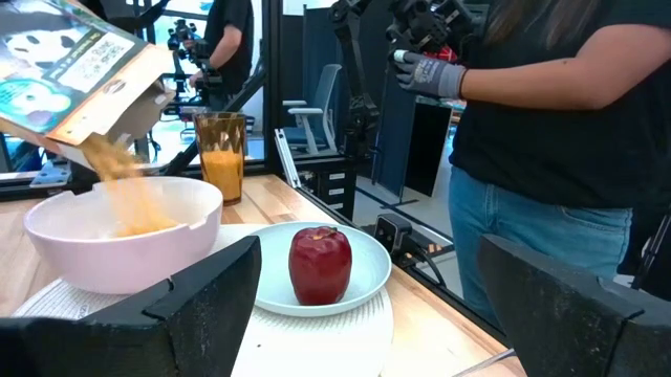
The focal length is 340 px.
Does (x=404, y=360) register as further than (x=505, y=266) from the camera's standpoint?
Yes

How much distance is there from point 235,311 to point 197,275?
0.016m

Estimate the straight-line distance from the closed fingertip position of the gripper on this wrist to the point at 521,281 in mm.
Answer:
44

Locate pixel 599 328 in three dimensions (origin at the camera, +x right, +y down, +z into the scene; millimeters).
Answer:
(49, 25, 63)

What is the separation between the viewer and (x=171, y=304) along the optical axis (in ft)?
0.208

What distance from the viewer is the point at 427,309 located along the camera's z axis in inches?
14.93

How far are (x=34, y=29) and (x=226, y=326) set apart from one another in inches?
18.74

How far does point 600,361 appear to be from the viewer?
0.207 ft

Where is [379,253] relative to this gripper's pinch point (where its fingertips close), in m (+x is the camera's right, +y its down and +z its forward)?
(0.042, 0.060, 0.325)

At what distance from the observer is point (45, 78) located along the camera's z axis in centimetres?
35.6

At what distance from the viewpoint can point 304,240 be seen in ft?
1.097

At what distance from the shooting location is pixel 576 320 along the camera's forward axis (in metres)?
0.068

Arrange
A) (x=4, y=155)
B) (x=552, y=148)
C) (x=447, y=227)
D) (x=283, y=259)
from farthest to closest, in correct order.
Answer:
1. (x=447, y=227)
2. (x=4, y=155)
3. (x=552, y=148)
4. (x=283, y=259)

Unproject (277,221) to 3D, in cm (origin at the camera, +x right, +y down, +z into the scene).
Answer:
(-10.5, 5.0, 58.1)

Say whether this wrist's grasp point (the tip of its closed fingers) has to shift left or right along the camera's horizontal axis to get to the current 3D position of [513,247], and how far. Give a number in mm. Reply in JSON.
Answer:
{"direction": "right", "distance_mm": 38}

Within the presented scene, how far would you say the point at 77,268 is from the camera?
31.0 cm

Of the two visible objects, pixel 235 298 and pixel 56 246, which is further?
pixel 56 246

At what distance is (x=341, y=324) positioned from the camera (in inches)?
13.55

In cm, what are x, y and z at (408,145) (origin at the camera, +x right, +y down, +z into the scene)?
(68.2, -46.2, 332.3)

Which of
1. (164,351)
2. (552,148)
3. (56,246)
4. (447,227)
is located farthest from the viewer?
(447,227)

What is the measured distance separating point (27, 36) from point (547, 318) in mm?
525

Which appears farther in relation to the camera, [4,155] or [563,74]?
[4,155]

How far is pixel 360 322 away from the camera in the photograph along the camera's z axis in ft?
1.145

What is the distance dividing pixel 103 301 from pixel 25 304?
7.1cm

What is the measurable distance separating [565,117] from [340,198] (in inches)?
22.34

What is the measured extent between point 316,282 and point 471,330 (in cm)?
17.1

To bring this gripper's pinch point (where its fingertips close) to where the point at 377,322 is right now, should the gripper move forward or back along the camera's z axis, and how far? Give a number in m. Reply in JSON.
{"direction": "forward", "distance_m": 0.241}
